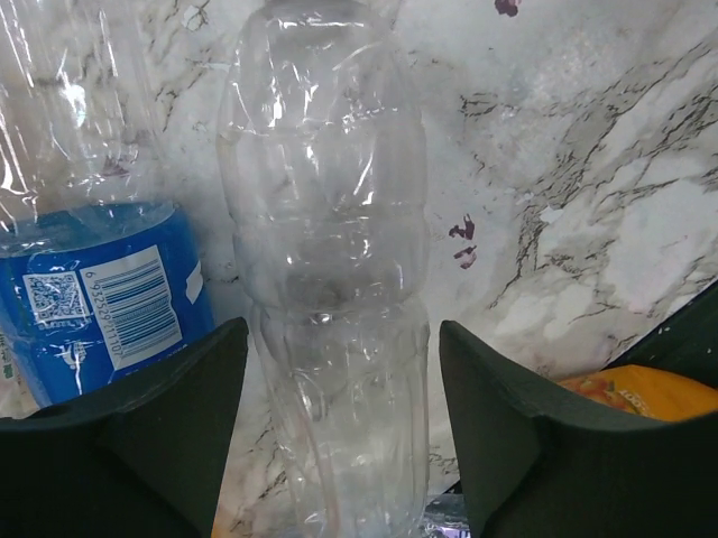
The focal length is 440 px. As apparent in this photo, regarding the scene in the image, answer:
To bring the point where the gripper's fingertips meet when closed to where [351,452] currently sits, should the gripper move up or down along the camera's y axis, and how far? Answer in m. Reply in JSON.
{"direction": "down", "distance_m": 0.054}

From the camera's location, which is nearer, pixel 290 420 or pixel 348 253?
pixel 348 253

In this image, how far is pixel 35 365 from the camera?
0.124 meters

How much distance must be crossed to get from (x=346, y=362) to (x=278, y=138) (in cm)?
8.4

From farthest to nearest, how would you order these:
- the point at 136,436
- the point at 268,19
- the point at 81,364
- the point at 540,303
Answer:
1. the point at 540,303
2. the point at 268,19
3. the point at 81,364
4. the point at 136,436

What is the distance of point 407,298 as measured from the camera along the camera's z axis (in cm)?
17.5

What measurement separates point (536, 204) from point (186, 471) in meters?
0.147

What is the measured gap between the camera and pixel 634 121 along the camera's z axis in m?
0.158

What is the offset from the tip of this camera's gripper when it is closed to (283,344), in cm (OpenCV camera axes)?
(-2.3, 0.7, 1.5)

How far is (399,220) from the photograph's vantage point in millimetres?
162

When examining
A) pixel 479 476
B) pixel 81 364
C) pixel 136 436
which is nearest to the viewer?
pixel 136 436

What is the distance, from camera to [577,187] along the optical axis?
0.167 m

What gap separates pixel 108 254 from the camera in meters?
0.119

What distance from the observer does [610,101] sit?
156 mm

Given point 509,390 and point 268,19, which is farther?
point 268,19

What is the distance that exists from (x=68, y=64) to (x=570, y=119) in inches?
7.05

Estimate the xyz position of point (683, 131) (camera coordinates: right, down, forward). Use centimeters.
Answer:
(11.7, -5.2, 15.9)

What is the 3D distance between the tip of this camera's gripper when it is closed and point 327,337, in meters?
0.016

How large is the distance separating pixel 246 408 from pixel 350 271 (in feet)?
0.298

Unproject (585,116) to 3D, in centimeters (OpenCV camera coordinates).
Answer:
(8.0, -5.7, 15.7)

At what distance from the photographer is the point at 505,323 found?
0.614 ft

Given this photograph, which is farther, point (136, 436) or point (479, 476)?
point (479, 476)

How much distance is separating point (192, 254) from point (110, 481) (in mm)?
92

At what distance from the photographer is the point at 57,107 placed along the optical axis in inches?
6.19

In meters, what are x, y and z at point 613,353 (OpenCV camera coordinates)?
(0.110, 0.035, 0.192)

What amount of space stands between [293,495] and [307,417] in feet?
0.240

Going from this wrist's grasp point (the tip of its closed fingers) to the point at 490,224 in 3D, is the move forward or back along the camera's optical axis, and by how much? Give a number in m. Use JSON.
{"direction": "forward", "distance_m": 0.023}
